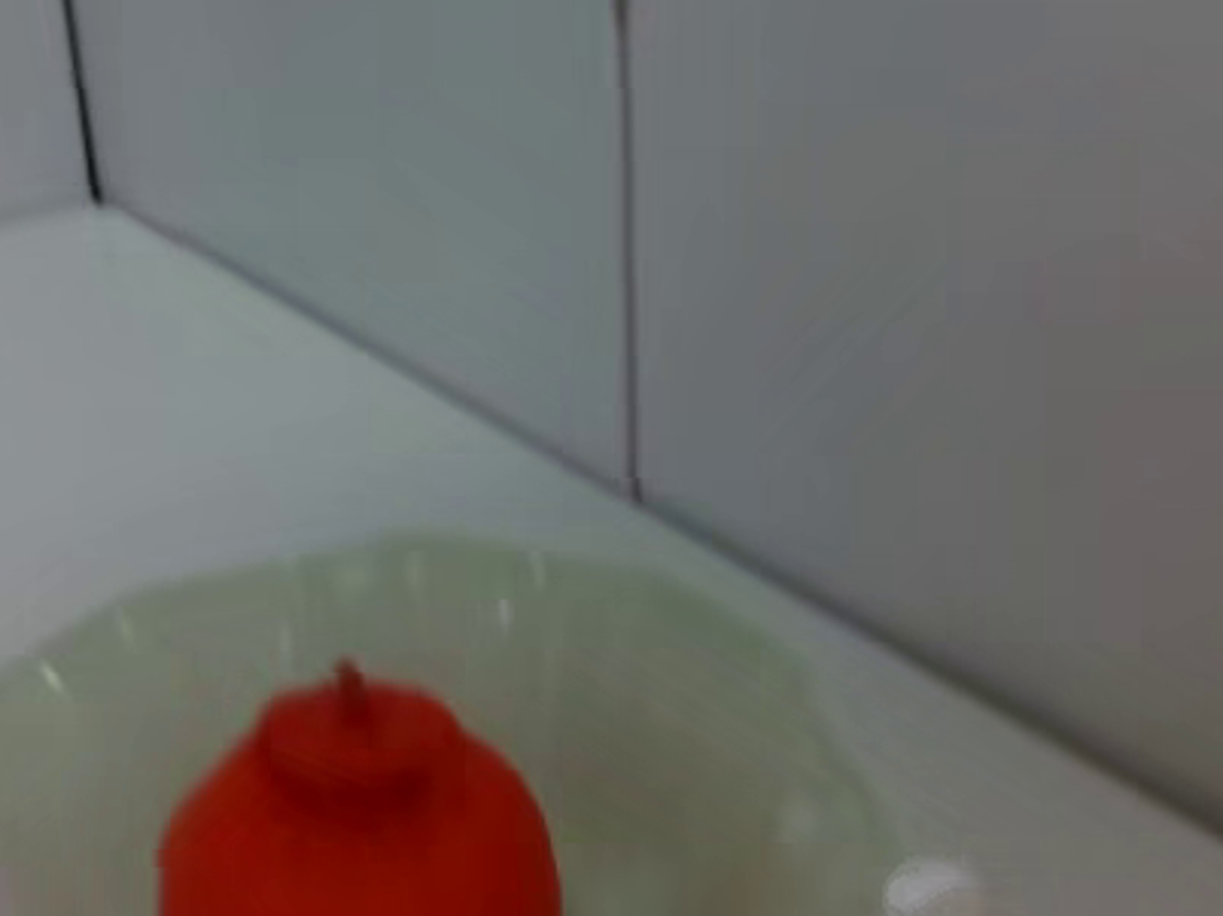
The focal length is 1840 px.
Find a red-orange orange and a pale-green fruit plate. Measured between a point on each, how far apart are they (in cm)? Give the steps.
Red-orange orange: at (360, 847), depth ≈ 37.8 cm
Pale-green fruit plate: at (649, 707), depth ≈ 44.9 cm
Gap in the image plane ≈ 6.2 cm
Depth gap = 44.9 - 37.8 = 7.1 cm
Distance = √(gap in the image plane² + depth gap²) = √(6.2² + 7.1²) = 9.4 cm
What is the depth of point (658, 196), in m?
0.554
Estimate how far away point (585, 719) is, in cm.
45.6
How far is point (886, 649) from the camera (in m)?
0.528
